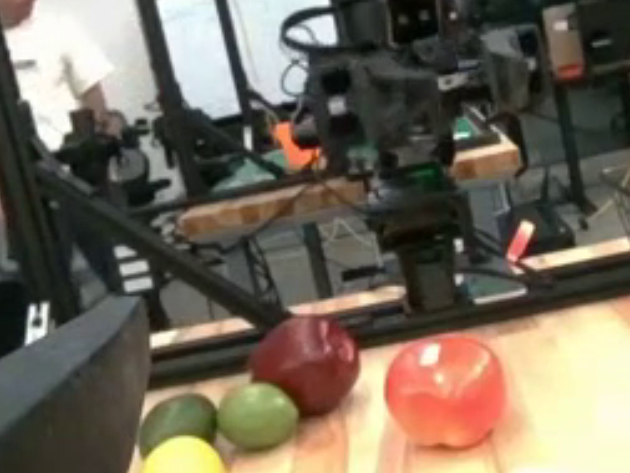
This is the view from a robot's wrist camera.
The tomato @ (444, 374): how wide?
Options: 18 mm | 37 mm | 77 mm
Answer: 77 mm
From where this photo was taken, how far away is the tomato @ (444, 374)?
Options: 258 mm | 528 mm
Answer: 528 mm
